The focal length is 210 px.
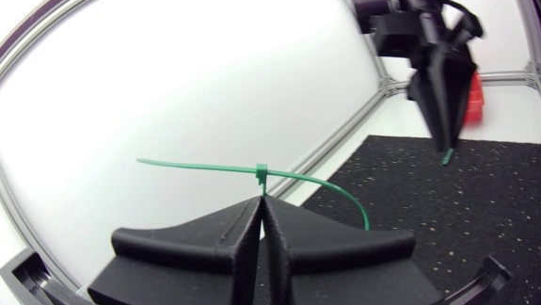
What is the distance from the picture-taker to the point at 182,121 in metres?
0.474

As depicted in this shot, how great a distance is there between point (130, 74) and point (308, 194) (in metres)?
0.529

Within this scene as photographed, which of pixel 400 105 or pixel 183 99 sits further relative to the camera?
pixel 400 105

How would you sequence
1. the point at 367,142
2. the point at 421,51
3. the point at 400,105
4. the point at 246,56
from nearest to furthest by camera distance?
1. the point at 421,51
2. the point at 246,56
3. the point at 367,142
4. the point at 400,105

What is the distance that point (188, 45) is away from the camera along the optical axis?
1.489 ft

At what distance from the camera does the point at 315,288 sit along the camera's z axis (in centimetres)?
3.3

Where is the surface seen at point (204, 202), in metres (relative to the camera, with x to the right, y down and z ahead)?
(-0.167, 0.130, 0.517)

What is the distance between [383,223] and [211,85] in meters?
0.483

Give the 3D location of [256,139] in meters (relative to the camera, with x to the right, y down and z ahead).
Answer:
(-0.038, -0.034, 0.571)

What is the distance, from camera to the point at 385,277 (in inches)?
1.28

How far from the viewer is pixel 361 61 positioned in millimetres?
763

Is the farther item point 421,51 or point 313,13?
point 313,13

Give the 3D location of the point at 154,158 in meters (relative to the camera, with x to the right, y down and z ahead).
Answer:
(-0.270, 0.017, 0.449)

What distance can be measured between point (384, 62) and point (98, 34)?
40.28 inches

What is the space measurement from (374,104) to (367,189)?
0.480 meters

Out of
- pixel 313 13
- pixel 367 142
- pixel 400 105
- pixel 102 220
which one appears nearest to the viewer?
pixel 102 220

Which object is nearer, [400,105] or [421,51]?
[421,51]

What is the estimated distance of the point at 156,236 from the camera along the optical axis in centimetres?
4.2

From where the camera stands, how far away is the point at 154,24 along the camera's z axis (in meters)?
0.402

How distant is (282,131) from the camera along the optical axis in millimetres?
608

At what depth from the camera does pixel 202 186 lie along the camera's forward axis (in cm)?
51.2

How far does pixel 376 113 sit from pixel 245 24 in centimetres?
55.8

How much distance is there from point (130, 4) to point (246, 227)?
60.7 centimetres
